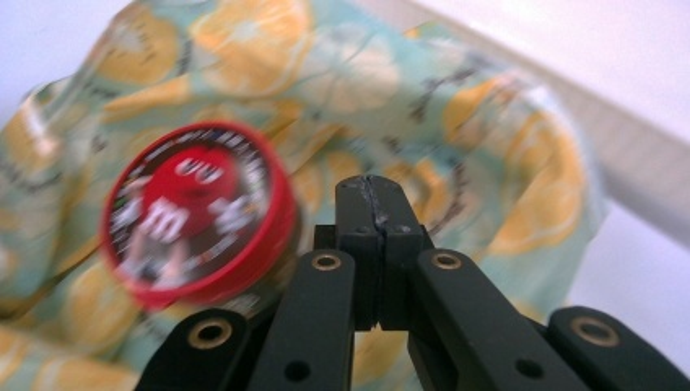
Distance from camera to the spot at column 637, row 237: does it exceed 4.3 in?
yes
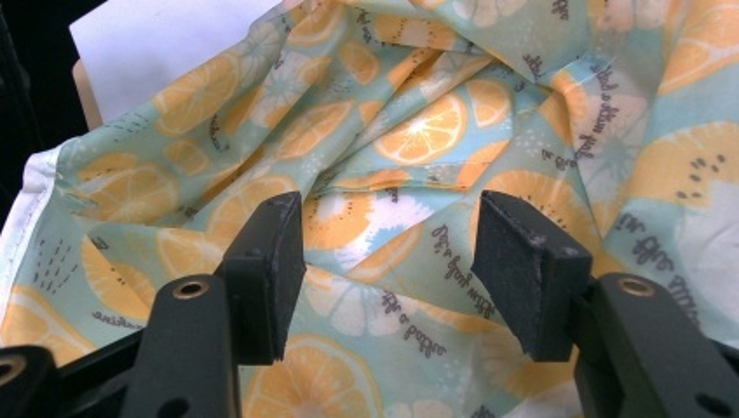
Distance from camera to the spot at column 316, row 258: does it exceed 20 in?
no
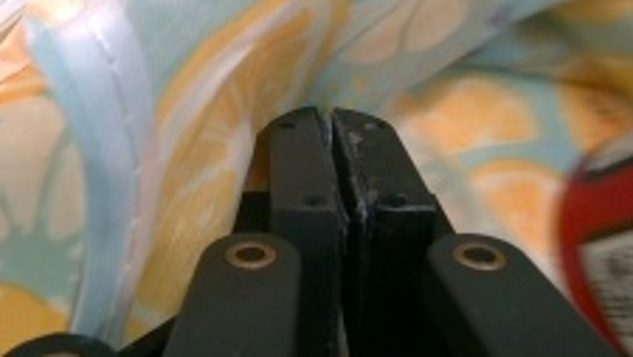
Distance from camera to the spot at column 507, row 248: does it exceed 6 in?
no
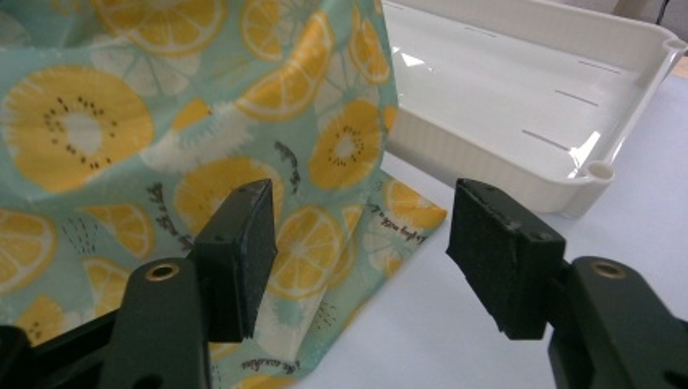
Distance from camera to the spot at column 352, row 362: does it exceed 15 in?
no
